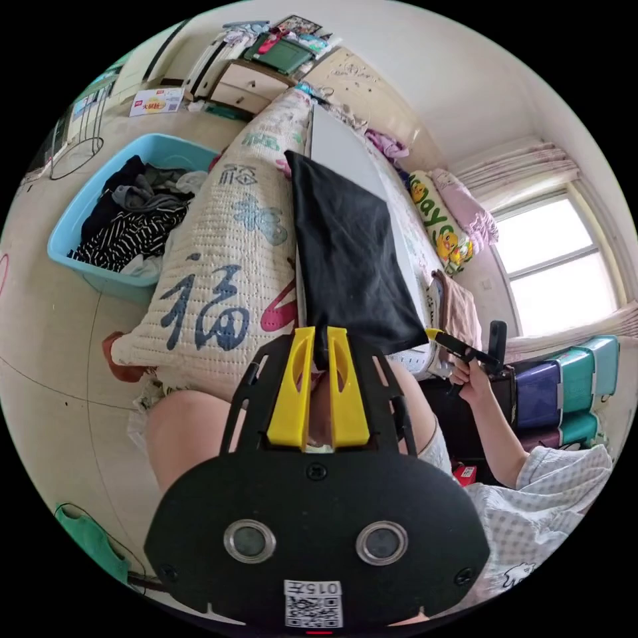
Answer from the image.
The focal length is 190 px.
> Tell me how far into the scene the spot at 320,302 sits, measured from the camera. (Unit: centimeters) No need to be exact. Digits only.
27
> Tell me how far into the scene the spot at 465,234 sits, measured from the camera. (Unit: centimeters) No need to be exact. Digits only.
128
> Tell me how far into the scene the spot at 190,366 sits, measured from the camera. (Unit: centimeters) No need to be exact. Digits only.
18
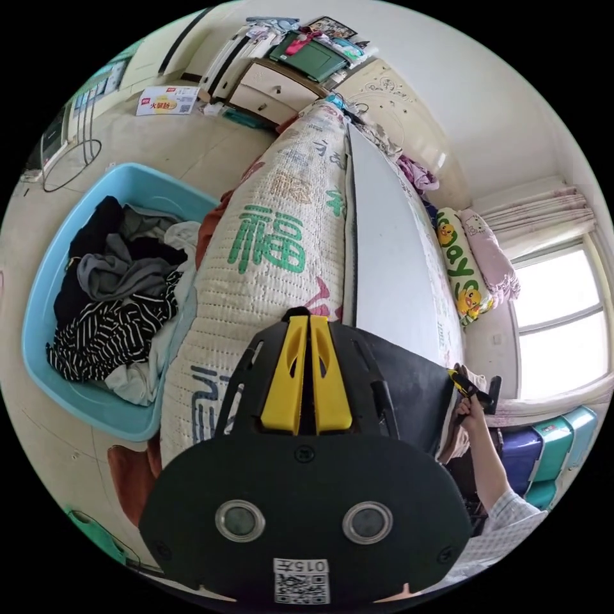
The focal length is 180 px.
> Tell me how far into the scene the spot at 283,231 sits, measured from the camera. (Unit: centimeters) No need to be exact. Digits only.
25
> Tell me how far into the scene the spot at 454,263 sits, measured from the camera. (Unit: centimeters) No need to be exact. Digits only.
128
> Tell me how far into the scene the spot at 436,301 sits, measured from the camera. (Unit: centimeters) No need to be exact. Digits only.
71
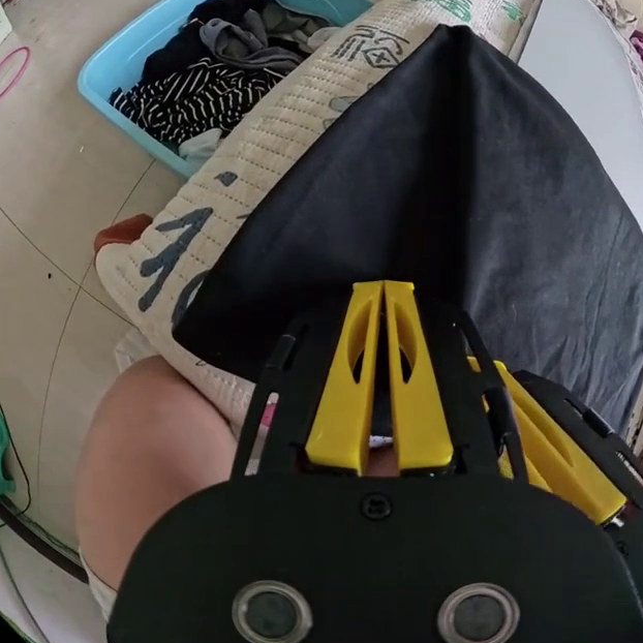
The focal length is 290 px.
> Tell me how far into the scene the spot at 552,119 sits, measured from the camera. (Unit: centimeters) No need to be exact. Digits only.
21
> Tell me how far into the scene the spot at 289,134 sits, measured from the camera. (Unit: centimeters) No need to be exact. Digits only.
20
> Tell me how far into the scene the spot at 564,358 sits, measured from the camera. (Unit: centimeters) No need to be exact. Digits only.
25
